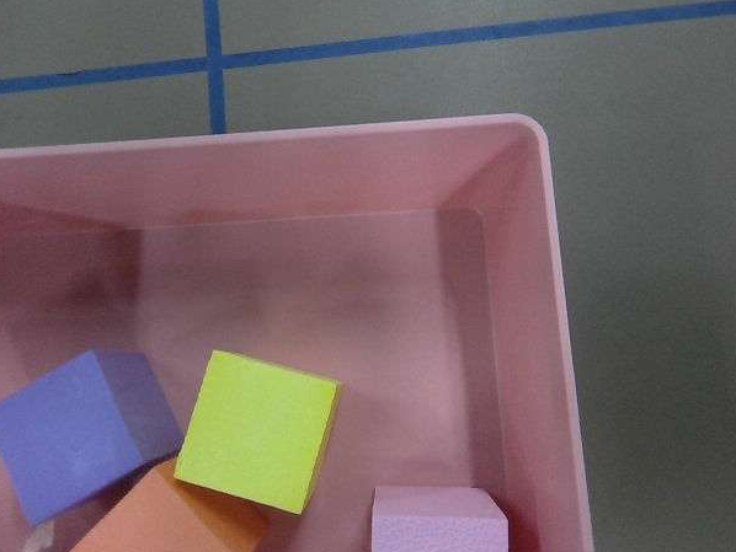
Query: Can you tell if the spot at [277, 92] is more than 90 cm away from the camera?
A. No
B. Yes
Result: A
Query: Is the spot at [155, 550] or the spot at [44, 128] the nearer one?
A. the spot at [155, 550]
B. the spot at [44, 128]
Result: A
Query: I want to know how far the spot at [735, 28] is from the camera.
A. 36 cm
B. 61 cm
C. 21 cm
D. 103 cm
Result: A
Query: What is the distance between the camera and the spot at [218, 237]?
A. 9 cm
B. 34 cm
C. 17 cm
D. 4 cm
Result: B
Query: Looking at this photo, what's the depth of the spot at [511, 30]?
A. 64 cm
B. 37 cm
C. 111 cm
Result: B
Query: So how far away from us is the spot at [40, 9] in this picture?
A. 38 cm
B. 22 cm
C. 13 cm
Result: A
